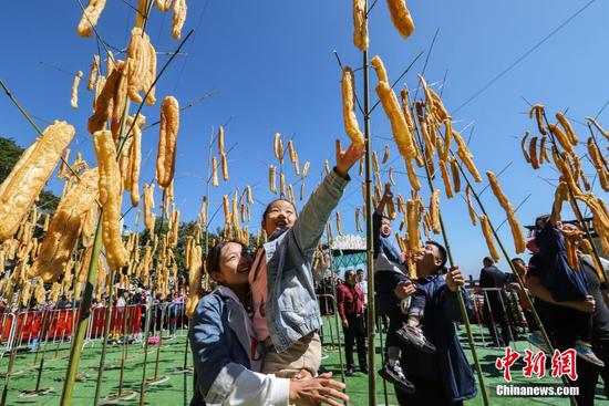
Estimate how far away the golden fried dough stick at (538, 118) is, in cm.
329.0
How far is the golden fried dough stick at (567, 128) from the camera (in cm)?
342.6
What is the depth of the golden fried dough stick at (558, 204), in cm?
293.2
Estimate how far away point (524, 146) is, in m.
3.762
